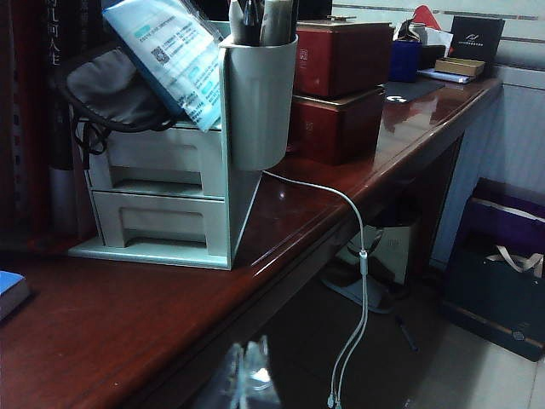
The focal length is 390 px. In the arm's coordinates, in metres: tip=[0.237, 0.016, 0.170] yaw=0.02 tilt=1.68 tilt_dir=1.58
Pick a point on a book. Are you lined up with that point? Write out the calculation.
Book: pixel (10, 290)
Going straight down, the gripper lands: below the picture
Error right in the picture: about -0.199 m
Error up in the picture: about 0.164 m
Picture right, in the arm's axes = (cos(yaw), sin(yaw)) = (cos(0.02), sin(0.02)) = (1.000, 0.020)
Picture up, in the arm's axes = (-sin(yaw), cos(yaw)) = (-0.020, 1.000)
Move = error right * picture right + error up * picture up = -0.199 * (1.000, 0.020) + 0.164 * (-0.020, 1.000) = (-0.202, 0.160) m
New position = tip + move = (0.237, 0.016) + (-0.202, 0.160) = (0.035, 0.176) m
Distance to move = sqrt((-0.202)^2 + 0.160^2) = 0.258 m
Lined up (within 0.02 m)? 0.258 >= 0.02, so no
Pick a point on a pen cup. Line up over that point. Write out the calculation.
Pen cup: pixel (260, 95)
Going straight down, the gripper lands: below the picture
Error right in the picture: about -0.006 m
Error up in the picture: about 0.225 m
Picture right, in the arm's axes = (cos(yaw), sin(yaw)) = (cos(0.02), sin(0.02)) = (1.000, 0.020)
Picture up, in the arm's axes = (-sin(yaw), cos(yaw)) = (-0.020, 1.000)
Move = error right * picture right + error up * picture up = -0.006 * (1.000, 0.020) + 0.225 * (-0.020, 1.000) = (-0.011, 0.225) m
New position = tip + move = (0.237, 0.016) + (-0.011, 0.225) = (0.226, 0.241) m
Distance to move = sqrt((-0.011)^2 + 0.225^2) = 0.225 m
Already lined up (within 0.02 m)? 0.225 >= 0.02, so no
